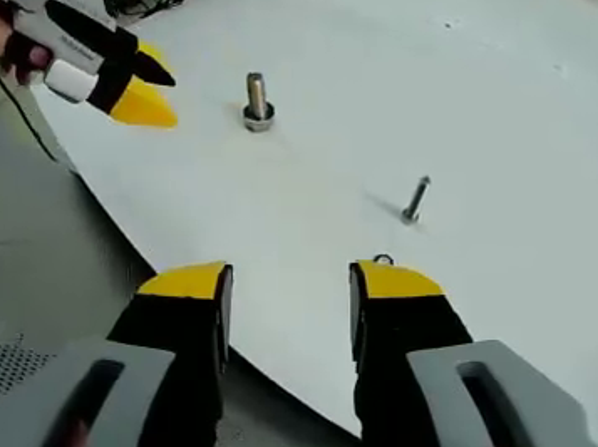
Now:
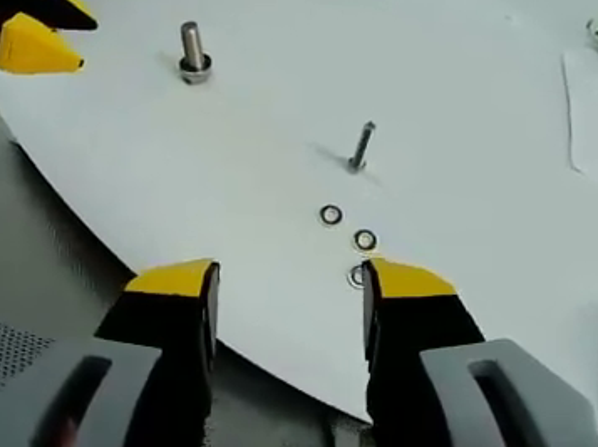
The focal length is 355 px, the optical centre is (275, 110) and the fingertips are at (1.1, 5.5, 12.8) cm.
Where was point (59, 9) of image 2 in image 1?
[150, 67]
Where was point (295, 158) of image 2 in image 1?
[349, 208]
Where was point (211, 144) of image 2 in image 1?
[272, 191]
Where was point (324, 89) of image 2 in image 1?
[381, 141]
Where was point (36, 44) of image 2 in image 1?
[143, 101]
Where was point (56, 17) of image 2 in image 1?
[150, 76]
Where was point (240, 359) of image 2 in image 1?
[267, 381]
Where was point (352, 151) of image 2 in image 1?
[406, 203]
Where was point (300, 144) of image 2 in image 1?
[355, 194]
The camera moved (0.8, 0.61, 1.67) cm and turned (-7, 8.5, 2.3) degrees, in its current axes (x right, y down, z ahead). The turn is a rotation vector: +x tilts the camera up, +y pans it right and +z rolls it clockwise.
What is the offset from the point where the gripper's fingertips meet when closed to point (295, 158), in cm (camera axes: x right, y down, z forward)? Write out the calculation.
Match in image 1: (349, 208)
Lens distortion: small
Corrected for the turn = (349, 208) rotated by (7, -8.5, -2.3) degrees = (297, 159)
Disparity in x = 297 - 295 = 2 px, too small to triangulate
Estimated depth ≈ 31.7 cm
Right of the camera = (x - centre x) * depth / focal length = (295 - 275) * 31.7 / 355 = 1.8 cm
Down from the camera = (y - centre y) * depth / focal length = (158 - 110) * 31.7 / 355 = 4.3 cm
From the fingertips = (right, down, depth) - fingertips = (1.8, 4.3, 31.7) - (1.1, 5.5, 12.8) = (0.7, -1.2, 18.9) cm
Would closing now pinch that exact spot? no
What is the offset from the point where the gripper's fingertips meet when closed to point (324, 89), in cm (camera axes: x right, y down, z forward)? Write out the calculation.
Match in image 1: (381, 141)
Lens distortion: small
Corrected for the turn = (381, 141) rotated by (7, -8.5, -2.3) degrees = (326, 94)
Disparity in y = 94 - 89 = 5 px, too small to triangulate
Estimated depth ≈ 37.6 cm
Right of the camera = (x - centre x) * depth / focal length = (324 - 275) * 37.6 / 355 = 5.2 cm
Down from the camera = (y - centre y) * depth / focal length = (89 - 110) * 37.6 / 355 = -2.2 cm
From the fingertips = (right, down, depth) - fingertips = (5.2, -2.2, 37.6) - (1.1, 5.5, 12.8) = (4.1, -7.7, 24.8) cm
Would closing now pinch that exact spot? no
